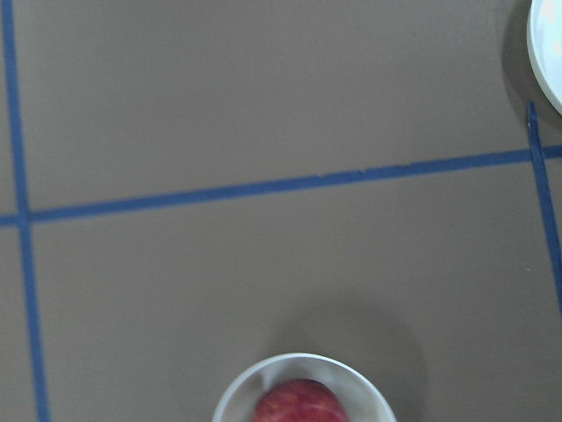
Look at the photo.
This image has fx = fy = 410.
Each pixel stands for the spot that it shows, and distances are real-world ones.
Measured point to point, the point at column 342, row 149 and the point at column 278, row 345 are 15.8 cm apart.
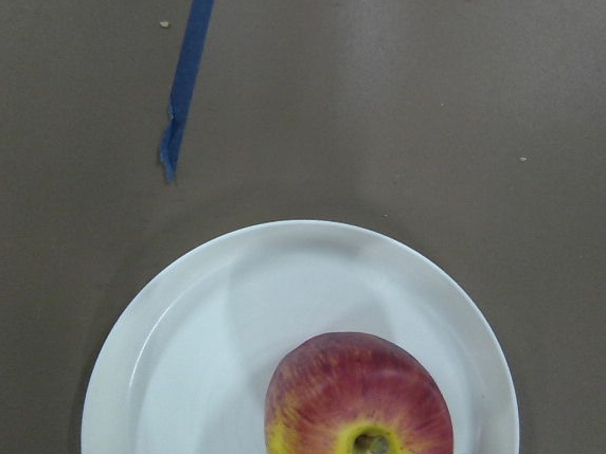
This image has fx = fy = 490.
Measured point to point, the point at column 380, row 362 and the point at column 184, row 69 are 15.8 cm apart.
